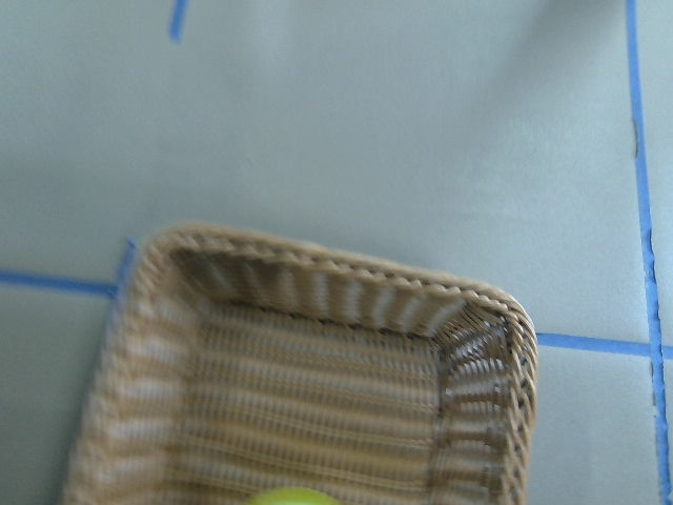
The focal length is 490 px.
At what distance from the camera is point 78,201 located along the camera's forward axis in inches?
13.81

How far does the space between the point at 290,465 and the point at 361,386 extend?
0.219 feet

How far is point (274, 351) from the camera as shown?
32.8 centimetres

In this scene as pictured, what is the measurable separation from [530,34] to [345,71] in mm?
170

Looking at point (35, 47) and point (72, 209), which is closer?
point (72, 209)

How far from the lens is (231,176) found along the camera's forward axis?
0.368 metres

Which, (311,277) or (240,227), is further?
(240,227)

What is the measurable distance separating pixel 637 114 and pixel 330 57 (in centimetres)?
26.7

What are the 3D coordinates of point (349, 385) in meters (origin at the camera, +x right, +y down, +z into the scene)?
(0.008, 0.087, 0.327)

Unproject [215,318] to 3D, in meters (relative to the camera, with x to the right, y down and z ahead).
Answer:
(-0.082, 0.042, 0.329)

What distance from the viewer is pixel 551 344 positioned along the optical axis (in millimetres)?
359

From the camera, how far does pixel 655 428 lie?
0.351 m

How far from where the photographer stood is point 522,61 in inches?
16.47

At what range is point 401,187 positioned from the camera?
1.243 feet

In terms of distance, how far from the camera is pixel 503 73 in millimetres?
414

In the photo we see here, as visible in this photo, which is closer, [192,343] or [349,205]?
[192,343]

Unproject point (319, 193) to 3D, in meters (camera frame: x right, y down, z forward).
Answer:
(-0.014, -0.047, 0.371)

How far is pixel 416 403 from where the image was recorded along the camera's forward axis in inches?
12.84

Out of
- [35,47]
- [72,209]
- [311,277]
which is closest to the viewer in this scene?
[311,277]

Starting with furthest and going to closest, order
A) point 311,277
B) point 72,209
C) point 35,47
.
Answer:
point 35,47
point 72,209
point 311,277

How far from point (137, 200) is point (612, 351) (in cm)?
36.7

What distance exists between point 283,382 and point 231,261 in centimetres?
8.9

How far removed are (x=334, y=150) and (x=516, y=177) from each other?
0.147m
